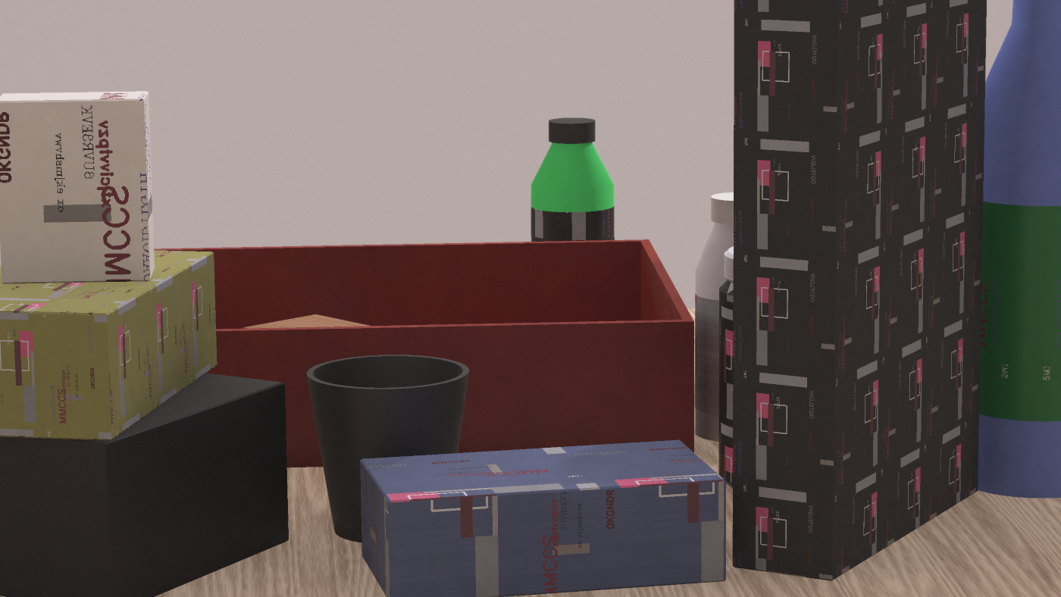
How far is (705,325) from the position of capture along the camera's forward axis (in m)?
1.660

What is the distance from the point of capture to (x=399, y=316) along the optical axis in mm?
1864

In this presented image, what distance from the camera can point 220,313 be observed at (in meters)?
1.858

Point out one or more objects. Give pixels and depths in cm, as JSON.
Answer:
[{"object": "box", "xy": [543, 520], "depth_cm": 137.2}]

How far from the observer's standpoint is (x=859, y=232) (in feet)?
4.554

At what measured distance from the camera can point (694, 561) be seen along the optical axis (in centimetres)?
139.1

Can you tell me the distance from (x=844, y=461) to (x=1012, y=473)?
0.581ft

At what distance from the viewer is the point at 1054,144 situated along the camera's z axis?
150.5 cm

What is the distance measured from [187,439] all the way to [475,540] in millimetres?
142

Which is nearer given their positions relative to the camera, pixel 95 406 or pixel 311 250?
pixel 95 406

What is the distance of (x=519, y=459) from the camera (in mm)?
1428

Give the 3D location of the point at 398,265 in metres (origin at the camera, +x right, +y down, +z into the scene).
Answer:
(-0.081, -0.020, 1.858)

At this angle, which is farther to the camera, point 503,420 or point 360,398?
point 503,420

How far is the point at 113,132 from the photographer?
1392 mm

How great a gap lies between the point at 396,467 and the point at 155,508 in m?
0.116

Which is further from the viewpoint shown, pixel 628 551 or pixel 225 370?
pixel 225 370

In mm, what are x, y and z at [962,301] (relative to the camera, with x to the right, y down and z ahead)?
(215, 1, 1510)

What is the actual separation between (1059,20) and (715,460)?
30.0 cm
